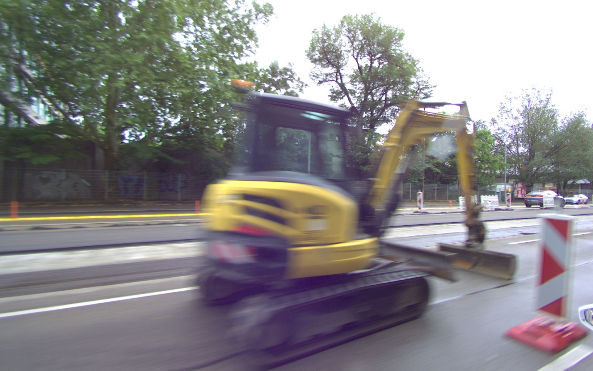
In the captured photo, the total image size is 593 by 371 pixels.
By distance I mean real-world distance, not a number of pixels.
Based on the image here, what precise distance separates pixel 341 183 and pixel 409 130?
1528mm

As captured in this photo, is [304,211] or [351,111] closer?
[304,211]

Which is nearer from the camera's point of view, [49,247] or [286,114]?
[286,114]

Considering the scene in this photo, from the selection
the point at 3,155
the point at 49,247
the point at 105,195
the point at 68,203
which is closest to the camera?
the point at 49,247

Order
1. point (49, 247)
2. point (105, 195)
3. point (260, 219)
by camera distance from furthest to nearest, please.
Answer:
point (105, 195)
point (49, 247)
point (260, 219)

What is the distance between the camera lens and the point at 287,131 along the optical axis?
132 inches

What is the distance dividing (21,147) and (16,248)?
16077 millimetres

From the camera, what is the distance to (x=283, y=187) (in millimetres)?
2850

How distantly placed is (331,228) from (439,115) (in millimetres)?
3229

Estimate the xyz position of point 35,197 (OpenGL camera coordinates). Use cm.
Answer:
(-1979, -71, -2282)

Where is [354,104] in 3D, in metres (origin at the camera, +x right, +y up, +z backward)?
(0.66, 0.95, -3.62)

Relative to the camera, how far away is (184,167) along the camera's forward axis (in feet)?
88.8

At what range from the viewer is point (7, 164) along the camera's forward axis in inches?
826

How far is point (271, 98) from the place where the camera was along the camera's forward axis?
3501 millimetres

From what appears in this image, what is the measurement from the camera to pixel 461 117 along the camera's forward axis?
17.7 ft

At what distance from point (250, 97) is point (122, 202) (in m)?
22.8

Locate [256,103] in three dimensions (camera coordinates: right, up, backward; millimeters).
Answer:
(-462, 886, -3344)

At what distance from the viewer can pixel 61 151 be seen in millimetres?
23934

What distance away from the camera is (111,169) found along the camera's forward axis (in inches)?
900

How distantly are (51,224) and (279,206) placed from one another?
34.1 ft

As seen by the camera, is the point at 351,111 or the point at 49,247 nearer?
the point at 351,111

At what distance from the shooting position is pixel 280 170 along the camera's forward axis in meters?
3.04

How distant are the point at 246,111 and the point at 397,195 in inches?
91.4
